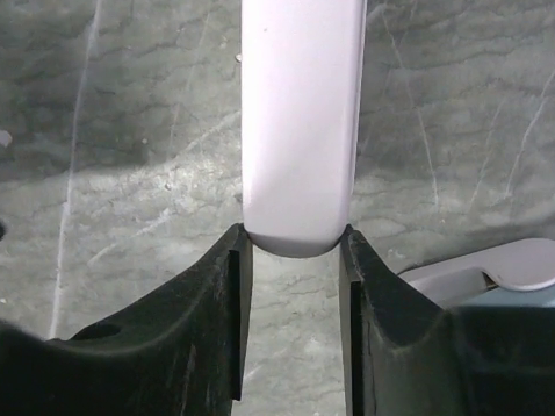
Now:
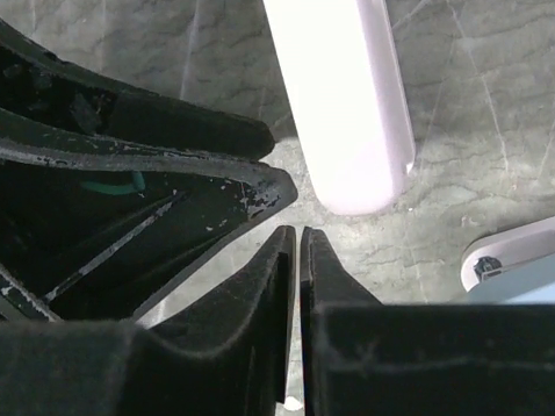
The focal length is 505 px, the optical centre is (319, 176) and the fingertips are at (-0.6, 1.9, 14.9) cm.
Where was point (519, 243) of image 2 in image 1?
[445, 279]
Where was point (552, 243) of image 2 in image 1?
[477, 281]
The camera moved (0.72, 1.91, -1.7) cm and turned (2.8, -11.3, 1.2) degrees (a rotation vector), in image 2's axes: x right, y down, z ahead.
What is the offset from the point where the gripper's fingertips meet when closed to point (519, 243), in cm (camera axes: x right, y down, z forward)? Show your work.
Same point in image 1: (445, 279)
Lens distortion: small
Without the rotation = (445, 279) rotated by (-2.8, 11.3, -1.2) degrees = (563, 310)
Parallax in y = 310 - 243 = 67 px
Pixels from centre = 310 - 176 = 134 px
Depth = (focal length * move down - pixels from centre * move ahead) / parallax = (505 * 1.91 - 134 * (-1.7)) / 67 = (964.55 - (-227.8)) / 67 = 1192.35 / 67 = 17.8 cm
Right of the camera = (x - centre x) * depth / focal length = (519 - 319) * 17.8 / 505 = 7.0 cm
Down from the camera = (y - centre y) * depth / focal length = (243 - 176) * 17.8 / 505 = 2.4 cm
Offset = (right, down, depth) - fingertips = (7.0, 2.4, 17.8) - (-0.6, 1.9, 14.9) = (7.6, 0.5, 2.9) cm
Between the fingers? no
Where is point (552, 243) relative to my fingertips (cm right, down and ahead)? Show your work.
Same point in image 1: (477, 281)
Lens distortion: small
Without the rotation = (477, 281) rotated by (-2.8, 11.3, -1.2) degrees = (601, 313)
Parallax in y = 313 - 243 = 70 px
Pixels from centre = 313 - 176 = 137 px
Depth = (focal length * move down - pixels from centre * move ahead) / parallax = (505 * 1.91 - 137 * (-1.7)) / 70 = (964.55 - (-232.9)) / 70 = 1197.45 / 70 = 17.1 cm
Right of the camera = (x - centre x) * depth / focal length = (552 - 319) * 17.1 / 505 = 7.9 cm
Down from the camera = (y - centre y) * depth / focal length = (243 - 176) * 17.1 / 505 = 2.3 cm
Offset = (right, down, depth) - fingertips = (7.9, 2.3, 17.1) - (-0.6, 1.9, 14.9) = (8.5, 0.4, 2.2) cm
Between the fingers? no
